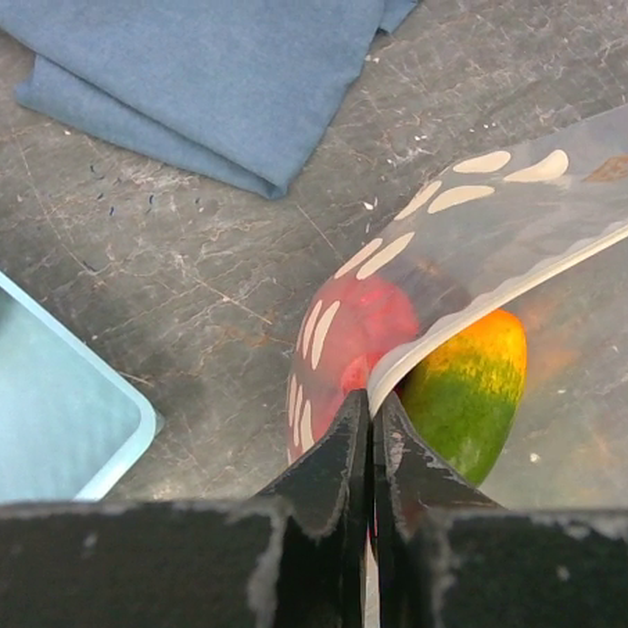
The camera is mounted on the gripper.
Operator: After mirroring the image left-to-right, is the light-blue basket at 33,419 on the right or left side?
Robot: Right
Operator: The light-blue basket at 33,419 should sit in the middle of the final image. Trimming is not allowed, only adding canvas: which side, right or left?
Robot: Left
